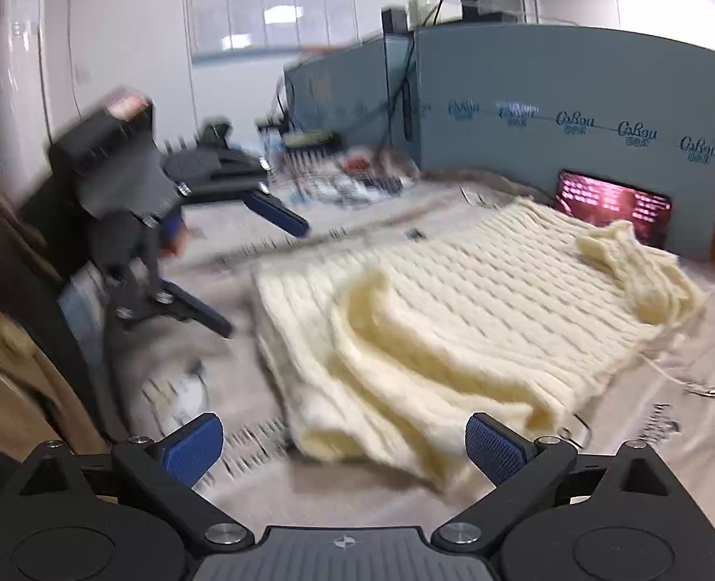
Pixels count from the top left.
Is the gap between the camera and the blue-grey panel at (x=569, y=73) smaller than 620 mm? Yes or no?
yes

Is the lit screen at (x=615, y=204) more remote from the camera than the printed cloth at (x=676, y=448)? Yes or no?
yes

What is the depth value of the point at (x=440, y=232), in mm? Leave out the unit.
423

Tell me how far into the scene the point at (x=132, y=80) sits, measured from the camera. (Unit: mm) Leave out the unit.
1693

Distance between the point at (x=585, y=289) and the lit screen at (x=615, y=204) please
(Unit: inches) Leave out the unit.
9.9

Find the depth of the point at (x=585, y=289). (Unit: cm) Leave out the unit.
26.1

